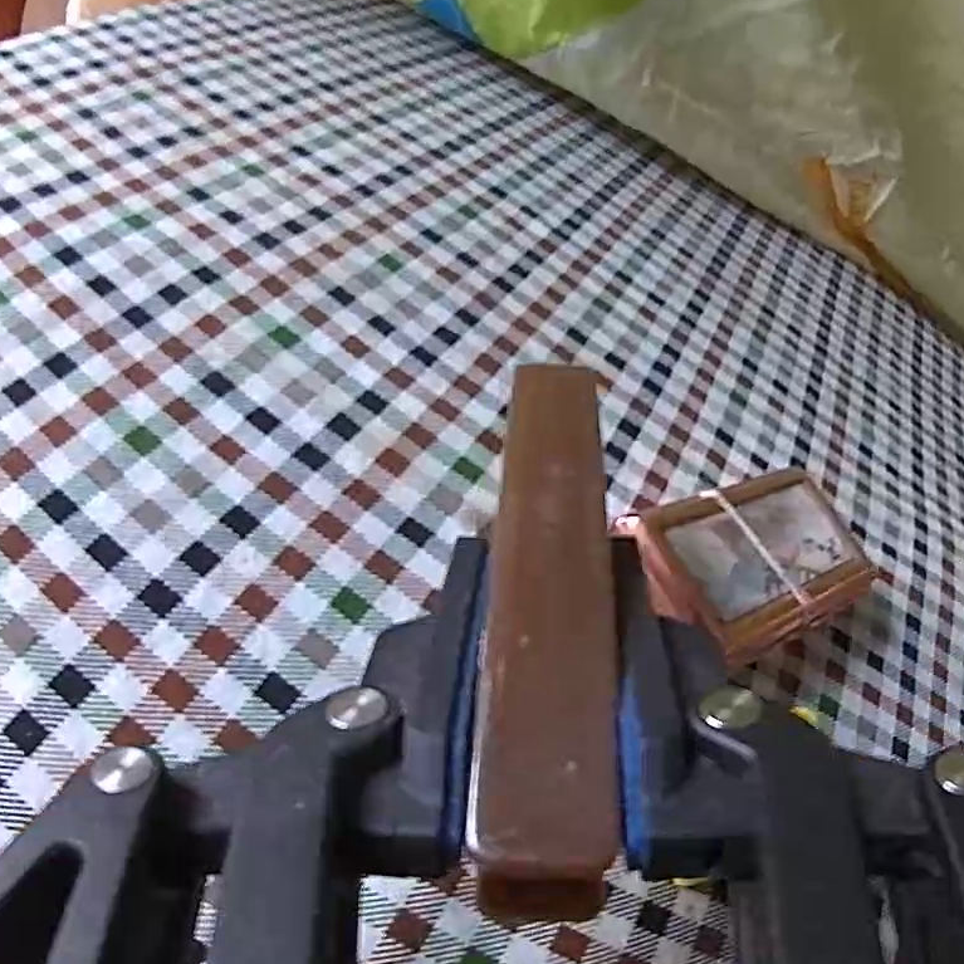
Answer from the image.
A grasp on the brown bar at (x=542, y=793) requires a jaw opening of about 16 millimeters.
By my estimate, the brown bar at (x=542, y=793) is 70 millimeters from the camera.
